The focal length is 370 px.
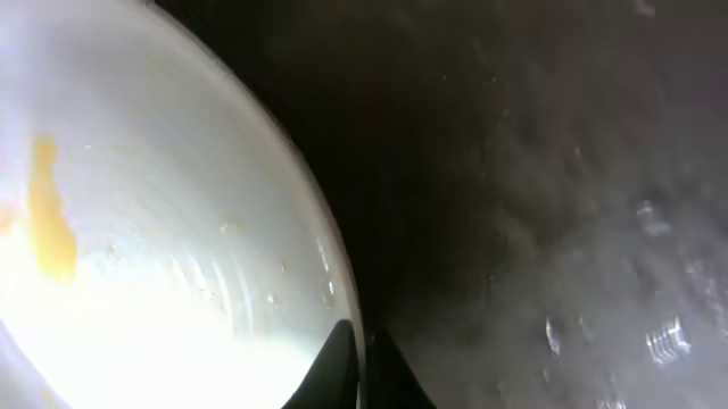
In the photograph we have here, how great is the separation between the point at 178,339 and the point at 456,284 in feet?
0.296

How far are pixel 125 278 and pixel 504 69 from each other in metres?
0.125

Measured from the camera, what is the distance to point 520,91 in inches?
2.98

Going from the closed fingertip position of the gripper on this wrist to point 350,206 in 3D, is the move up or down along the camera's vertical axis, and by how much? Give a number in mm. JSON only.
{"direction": "up", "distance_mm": 34}

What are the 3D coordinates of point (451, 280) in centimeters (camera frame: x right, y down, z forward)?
(2.2, 1.9, 9.0)

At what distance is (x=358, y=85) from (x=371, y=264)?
1.74 inches

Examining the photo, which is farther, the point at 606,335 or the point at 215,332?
the point at 215,332

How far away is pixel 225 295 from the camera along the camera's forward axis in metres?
0.108

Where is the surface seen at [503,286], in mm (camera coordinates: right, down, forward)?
(34, 20, 87)

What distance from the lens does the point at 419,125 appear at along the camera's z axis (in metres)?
0.083

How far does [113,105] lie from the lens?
0.102 metres

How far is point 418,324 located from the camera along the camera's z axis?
96 mm

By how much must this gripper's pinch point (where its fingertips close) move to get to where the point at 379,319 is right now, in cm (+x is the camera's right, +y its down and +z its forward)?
(0.5, -0.4, 0.4)

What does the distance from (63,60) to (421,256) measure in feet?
0.364

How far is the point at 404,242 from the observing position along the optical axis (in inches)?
3.60

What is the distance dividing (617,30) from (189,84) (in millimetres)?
95

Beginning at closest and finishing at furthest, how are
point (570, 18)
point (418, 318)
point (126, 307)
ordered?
point (570, 18) → point (418, 318) → point (126, 307)

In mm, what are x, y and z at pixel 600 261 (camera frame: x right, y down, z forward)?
(52, 13, 79)

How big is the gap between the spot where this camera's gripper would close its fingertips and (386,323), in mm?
8

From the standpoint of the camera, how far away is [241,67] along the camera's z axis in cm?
9.3

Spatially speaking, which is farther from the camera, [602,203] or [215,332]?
[215,332]

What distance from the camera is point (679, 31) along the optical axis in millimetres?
66

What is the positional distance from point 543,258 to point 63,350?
0.548 ft

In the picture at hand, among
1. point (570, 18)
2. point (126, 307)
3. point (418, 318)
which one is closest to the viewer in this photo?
point (570, 18)

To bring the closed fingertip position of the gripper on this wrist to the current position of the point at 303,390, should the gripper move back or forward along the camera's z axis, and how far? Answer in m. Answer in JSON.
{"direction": "back", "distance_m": 0.034}

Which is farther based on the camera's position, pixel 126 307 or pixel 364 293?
pixel 126 307

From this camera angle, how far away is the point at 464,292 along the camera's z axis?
90 millimetres
